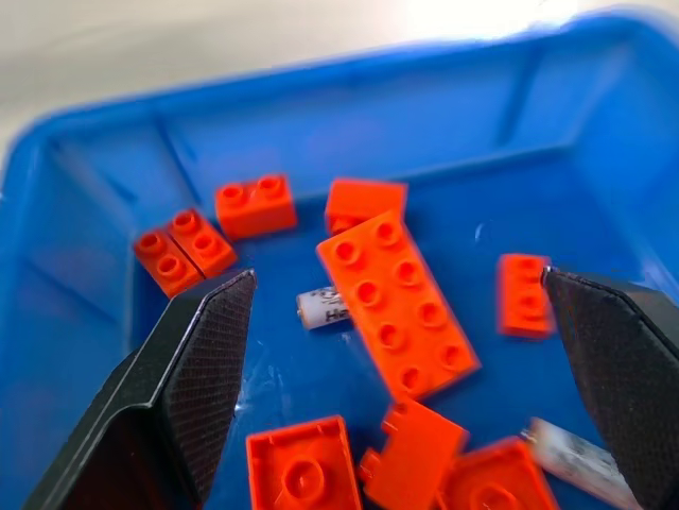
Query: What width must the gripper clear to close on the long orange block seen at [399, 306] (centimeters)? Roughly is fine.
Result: approx. 3 cm
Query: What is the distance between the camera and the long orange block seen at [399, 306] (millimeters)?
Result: approx. 150 mm
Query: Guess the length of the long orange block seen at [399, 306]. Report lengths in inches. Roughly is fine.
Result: approx. 3 in
